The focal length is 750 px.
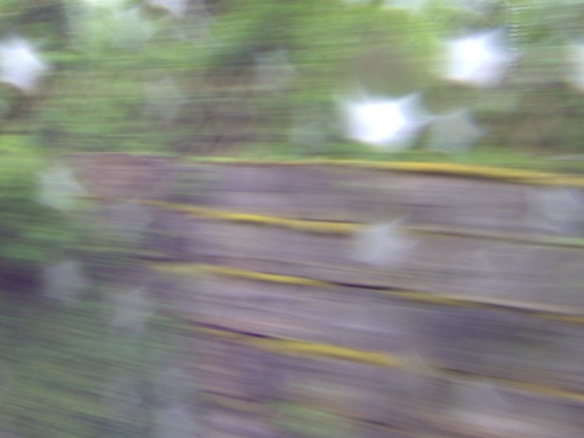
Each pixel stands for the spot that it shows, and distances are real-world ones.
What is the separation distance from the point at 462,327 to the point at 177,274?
5.80 ft

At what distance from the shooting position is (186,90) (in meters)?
5.60

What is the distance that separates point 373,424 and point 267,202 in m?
1.50

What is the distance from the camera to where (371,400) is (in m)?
4.09

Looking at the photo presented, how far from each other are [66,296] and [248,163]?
4.79ft

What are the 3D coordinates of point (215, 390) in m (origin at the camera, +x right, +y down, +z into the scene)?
(-0.45, 0.98, 4.44)

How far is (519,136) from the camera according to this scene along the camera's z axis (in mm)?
4790

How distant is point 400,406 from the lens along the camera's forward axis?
4.04m

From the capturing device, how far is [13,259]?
15.2 feet

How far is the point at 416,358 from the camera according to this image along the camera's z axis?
4153mm

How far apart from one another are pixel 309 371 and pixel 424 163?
153cm

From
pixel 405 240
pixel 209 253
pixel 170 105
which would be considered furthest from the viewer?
pixel 170 105

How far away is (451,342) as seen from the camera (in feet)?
13.2

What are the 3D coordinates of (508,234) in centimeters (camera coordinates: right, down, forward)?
(111, 8, 424)

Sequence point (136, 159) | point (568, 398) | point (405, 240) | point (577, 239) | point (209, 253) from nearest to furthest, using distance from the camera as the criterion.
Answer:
point (568, 398)
point (577, 239)
point (405, 240)
point (209, 253)
point (136, 159)

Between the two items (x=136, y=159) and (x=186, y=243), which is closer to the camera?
(x=186, y=243)

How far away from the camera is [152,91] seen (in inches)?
239

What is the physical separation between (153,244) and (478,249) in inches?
79.3

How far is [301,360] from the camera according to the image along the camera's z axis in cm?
427

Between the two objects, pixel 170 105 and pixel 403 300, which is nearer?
pixel 403 300

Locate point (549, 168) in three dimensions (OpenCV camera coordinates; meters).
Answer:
(1.46, -0.27, 4.75)

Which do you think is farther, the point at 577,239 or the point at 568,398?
the point at 577,239

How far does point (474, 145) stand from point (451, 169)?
23 centimetres
